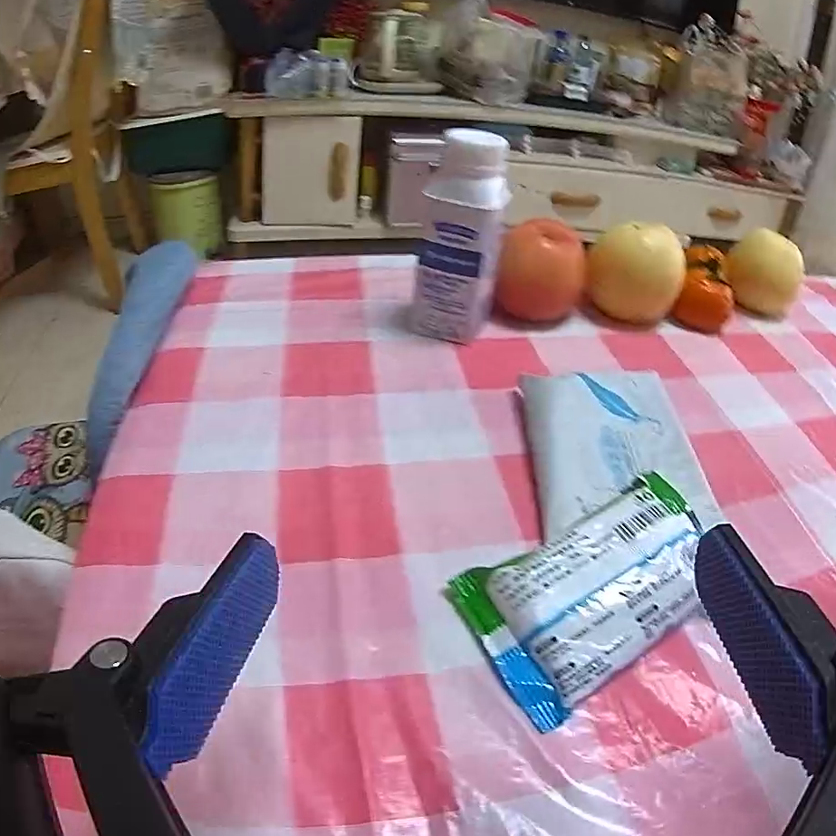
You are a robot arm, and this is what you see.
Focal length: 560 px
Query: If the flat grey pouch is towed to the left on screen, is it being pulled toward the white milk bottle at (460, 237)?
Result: yes
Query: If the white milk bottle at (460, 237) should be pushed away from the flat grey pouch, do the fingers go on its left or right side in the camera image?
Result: right
